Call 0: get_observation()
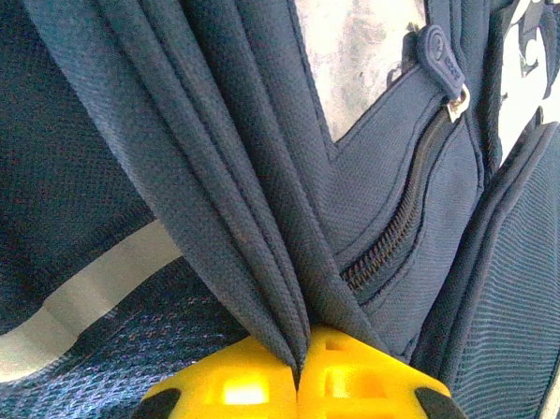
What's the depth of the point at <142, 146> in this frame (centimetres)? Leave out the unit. 6.2
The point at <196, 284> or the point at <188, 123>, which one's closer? point at <188, 123>
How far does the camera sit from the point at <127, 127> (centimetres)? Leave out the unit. 6.1
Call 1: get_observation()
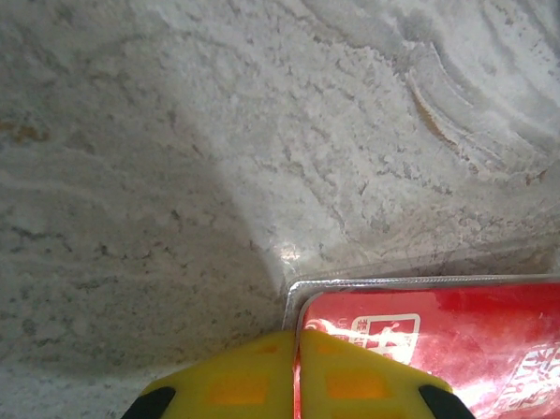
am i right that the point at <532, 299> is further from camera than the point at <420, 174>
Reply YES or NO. YES
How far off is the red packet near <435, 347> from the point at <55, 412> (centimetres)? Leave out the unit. 9.8
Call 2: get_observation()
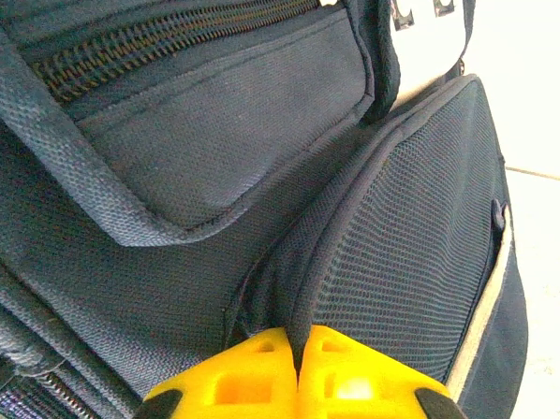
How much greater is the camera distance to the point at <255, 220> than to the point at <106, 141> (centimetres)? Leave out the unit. 3.2
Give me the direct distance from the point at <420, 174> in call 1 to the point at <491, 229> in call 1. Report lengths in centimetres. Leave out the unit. 4.5
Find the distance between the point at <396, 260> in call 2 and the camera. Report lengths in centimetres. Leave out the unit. 12.3
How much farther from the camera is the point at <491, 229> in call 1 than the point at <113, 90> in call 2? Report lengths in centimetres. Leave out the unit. 5.0
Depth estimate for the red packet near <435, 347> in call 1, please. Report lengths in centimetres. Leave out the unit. 10.9
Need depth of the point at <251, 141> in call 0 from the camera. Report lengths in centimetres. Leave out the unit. 7.6
